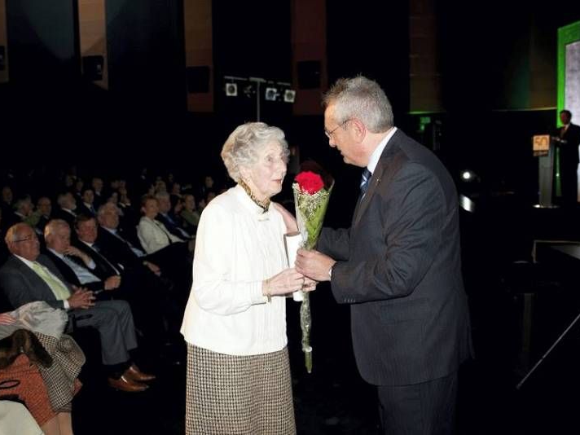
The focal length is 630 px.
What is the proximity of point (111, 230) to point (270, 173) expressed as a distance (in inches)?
158

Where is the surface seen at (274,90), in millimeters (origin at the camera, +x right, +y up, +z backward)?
(-379, 3044, -15031)

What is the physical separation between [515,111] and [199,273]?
1380 centimetres

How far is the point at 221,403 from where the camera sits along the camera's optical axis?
2250 millimetres

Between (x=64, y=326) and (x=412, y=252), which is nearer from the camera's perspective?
(x=412, y=252)

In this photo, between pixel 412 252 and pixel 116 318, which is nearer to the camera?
pixel 412 252

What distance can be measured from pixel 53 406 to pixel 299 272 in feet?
5.99

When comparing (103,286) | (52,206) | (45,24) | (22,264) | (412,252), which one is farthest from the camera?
(45,24)

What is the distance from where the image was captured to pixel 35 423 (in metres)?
2.75

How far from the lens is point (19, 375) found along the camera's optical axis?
3080 mm

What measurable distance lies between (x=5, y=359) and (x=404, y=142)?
215 cm

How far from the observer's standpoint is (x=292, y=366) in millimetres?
5023

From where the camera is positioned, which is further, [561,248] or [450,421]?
[561,248]

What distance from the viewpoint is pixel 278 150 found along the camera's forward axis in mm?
2207

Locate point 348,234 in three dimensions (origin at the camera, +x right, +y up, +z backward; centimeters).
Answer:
(25, -7, -272)

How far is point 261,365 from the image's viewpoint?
2289 mm

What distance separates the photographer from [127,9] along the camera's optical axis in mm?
13320

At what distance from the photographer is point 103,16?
13.5m

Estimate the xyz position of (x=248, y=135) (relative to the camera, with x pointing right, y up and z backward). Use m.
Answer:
(-0.15, 0.28, -2.18)

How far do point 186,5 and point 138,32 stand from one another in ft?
4.25

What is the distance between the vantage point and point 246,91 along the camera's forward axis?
13766 millimetres

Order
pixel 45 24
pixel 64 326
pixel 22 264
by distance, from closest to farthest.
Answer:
1. pixel 64 326
2. pixel 22 264
3. pixel 45 24

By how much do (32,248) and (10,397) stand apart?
1.48 m
